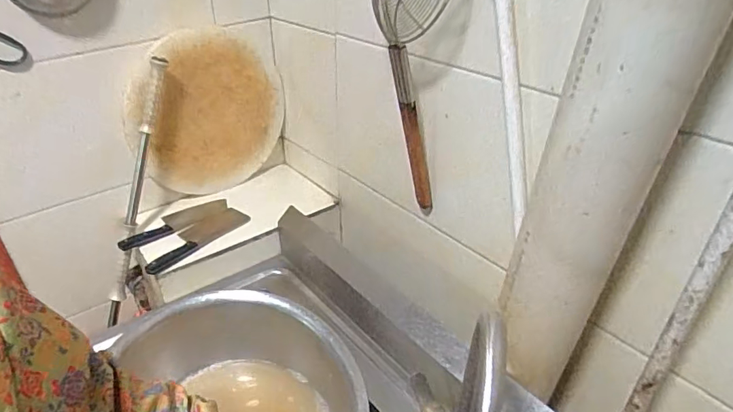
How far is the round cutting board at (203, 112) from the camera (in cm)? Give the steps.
Endpoints: (203, 28), (203, 195)
Real size ≈ 40.0 cm
Size in pixels = 195 − 28 = 167 px
Focal length ≈ 490 px
Distance = focal length × real size ÷ size in pixels = 490 × 40.0 ÷ 167 = 117.4 cm
